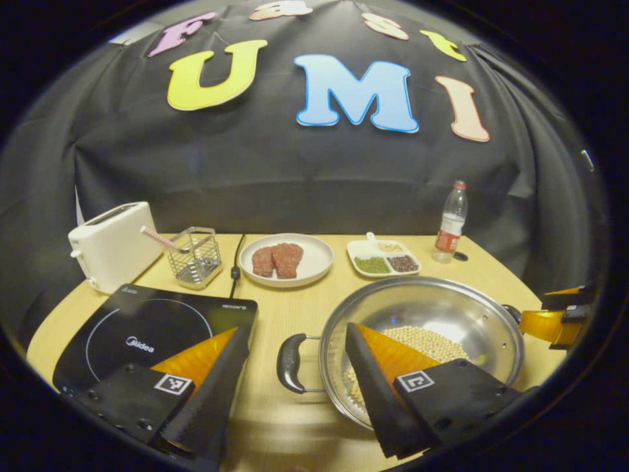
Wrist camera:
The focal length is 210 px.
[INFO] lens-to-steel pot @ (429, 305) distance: 28.0 cm.
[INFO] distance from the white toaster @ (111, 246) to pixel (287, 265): 40.6 cm.
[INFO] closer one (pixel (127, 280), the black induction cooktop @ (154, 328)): The black induction cooktop @ (154, 328).
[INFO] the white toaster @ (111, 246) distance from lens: 28.9 cm.
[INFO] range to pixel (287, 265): 44.8 cm.
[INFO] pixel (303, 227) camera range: 63.0 cm.
